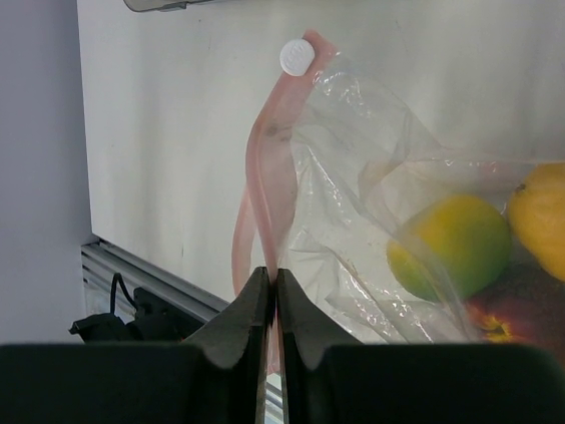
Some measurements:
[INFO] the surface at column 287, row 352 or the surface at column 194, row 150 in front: surface at column 287, row 352
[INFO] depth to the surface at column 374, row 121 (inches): 13.2
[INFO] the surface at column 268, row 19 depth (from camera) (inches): 15.7
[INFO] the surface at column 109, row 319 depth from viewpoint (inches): 20.6
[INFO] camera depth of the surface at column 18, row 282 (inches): 27.6
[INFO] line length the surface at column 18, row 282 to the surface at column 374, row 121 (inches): 27.6
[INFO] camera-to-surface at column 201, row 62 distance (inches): 18.6
